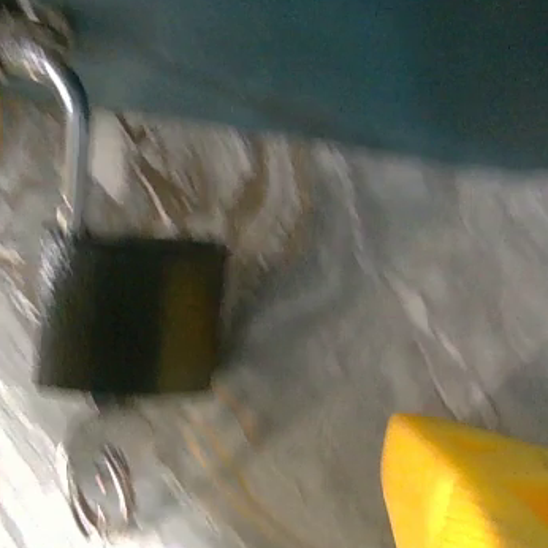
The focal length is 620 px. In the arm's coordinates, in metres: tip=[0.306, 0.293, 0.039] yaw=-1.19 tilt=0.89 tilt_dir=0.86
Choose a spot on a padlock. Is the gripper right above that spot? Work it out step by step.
Padlock: at (135, 314)
Going straight down, the gripper lands at: (245, 441)
Error right in the image ≈ -0.006 m
Error up in the image ≈ 0.020 m
Image right, in the arm's axes = (cos(yaw), sin(yaw)) = (cos(-1.19), sin(-1.19)) = (0.372, -0.928)
Image up, in the arm's axes = (-sin(yaw), cos(yaw)) = (0.928, 0.372)
Move = error right × image right + error up × image up = -0.006 × (0.372, -0.928) + 0.020 × (0.928, 0.372) = (0.016, 0.013) m
New position = tip + move = (0.306, 0.293) + (0.016, 0.013) = (0.322, 0.306) m
Length of the move = √(0.016² + 0.013²) = 0.021 m
Lined up (within 0.02 m)? 0.021 ≥ 0.02, so no
